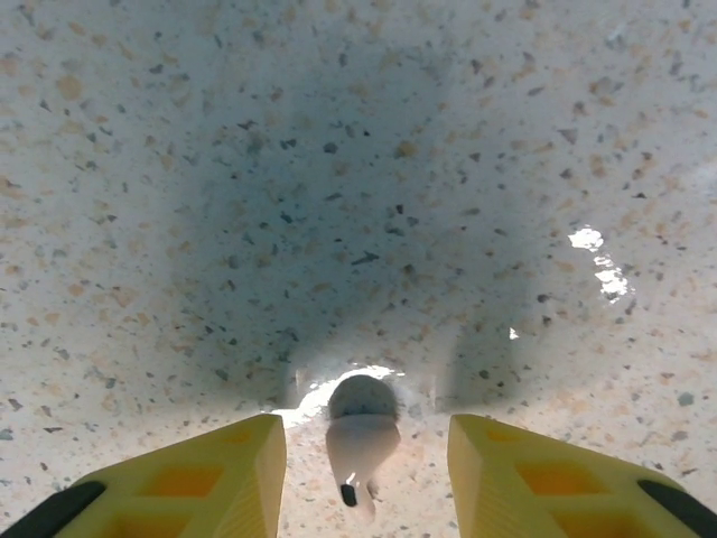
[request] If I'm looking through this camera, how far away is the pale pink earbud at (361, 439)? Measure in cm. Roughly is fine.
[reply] roughly 10 cm
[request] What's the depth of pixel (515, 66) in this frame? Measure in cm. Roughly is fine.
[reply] roughly 8 cm
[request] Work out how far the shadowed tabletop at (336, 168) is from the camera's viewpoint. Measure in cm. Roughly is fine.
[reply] roughly 8 cm
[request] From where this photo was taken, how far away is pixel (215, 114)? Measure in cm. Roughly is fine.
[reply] roughly 8 cm
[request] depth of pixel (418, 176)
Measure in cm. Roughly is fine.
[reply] roughly 8 cm
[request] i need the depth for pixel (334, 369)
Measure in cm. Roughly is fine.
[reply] roughly 10 cm
